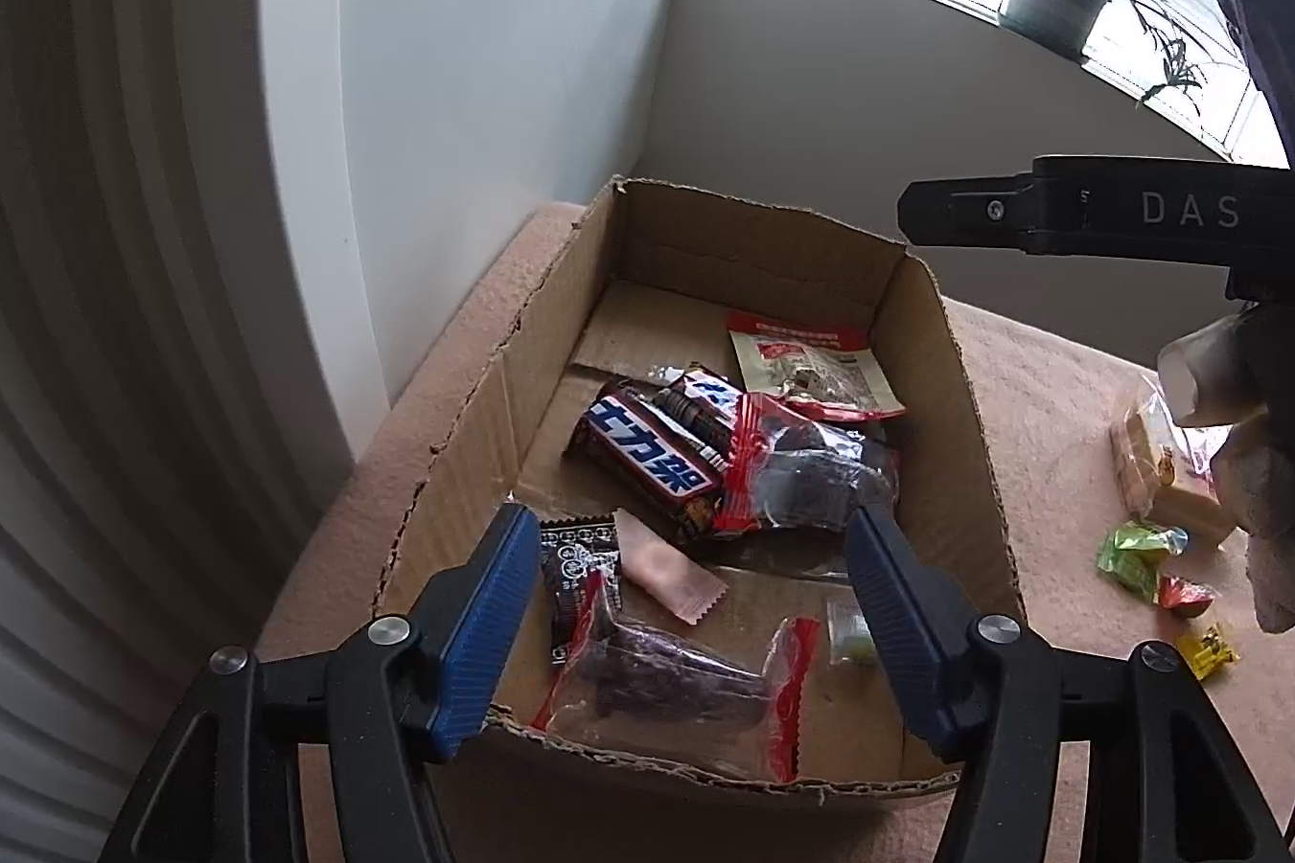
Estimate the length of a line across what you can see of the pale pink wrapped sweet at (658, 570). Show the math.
True span: about 4.1 cm
Endpoints: (615, 538), (712, 609)
Apparent span = sqrt((712 - 615)^2 + (609 - 538)^2) = 120 px
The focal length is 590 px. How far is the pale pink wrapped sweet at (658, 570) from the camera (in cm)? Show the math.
Distance from the camera = focal length * true span / apparent span = 590 * 4.1 / 120 = 20.2 cm
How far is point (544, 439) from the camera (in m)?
0.236
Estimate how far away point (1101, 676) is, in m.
0.062
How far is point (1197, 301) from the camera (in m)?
0.770
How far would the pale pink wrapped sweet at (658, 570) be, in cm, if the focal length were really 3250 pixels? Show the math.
Distance from the camera = focal length * true span / apparent span = 3250 * 4.1 / 120 = 111.0 cm
